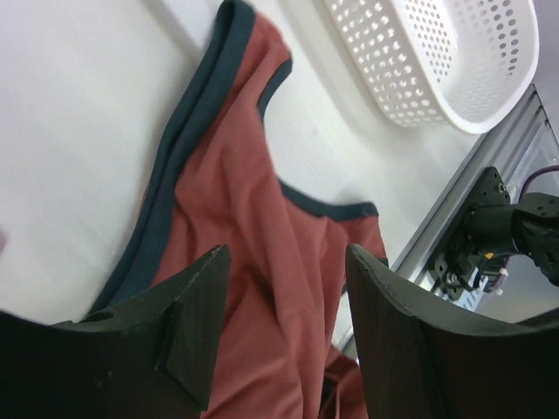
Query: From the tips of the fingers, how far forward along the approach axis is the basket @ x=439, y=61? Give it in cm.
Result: Roughly 34.8 cm ahead of the tips.
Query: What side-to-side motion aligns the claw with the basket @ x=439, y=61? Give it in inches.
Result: I'd say 7.7 in right.
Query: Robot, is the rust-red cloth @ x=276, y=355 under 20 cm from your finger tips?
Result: Yes
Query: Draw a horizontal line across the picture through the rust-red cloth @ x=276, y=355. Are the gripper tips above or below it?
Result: In the picture, the gripper tips are above the rust-red cloth @ x=276, y=355.
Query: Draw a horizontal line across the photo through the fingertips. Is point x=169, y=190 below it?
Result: No.
